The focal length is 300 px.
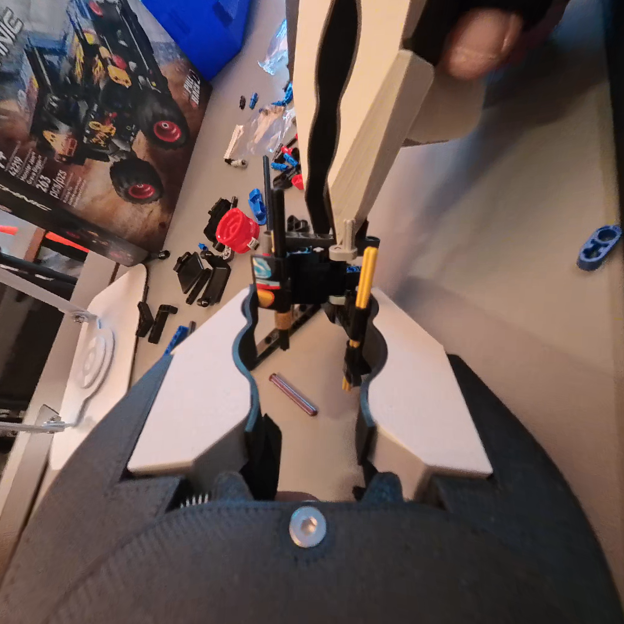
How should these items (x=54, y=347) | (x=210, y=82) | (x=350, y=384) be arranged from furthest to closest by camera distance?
(x=54, y=347) → (x=210, y=82) → (x=350, y=384)

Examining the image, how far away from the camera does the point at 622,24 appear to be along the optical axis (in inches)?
4.90

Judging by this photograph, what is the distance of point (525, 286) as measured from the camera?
4.94 inches

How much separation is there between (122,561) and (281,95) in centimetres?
36.1

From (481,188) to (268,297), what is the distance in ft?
0.394

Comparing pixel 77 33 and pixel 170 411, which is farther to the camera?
pixel 77 33

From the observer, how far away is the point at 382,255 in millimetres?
172

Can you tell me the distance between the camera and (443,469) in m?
0.060

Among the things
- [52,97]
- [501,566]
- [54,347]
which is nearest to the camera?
[501,566]

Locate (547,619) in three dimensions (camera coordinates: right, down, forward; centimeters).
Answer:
(3.2, 4.1, 3.9)

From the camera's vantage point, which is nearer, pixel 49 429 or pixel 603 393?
pixel 603 393

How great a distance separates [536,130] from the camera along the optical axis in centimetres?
14.4

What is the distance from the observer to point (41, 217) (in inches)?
11.50

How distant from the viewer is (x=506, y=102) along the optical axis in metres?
0.158

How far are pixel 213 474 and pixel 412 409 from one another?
49mm

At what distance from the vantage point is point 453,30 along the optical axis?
9.4 cm

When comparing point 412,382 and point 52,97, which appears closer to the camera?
point 412,382

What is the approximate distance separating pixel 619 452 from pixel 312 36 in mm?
179

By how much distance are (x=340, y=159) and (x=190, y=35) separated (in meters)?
0.430

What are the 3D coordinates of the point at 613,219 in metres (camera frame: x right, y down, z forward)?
(0.116, -0.035, 0.116)

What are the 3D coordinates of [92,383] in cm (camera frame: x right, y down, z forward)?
(-24.7, 8.1, 33.2)

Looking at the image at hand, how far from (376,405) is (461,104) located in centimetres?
11.8

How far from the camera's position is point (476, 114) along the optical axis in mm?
122
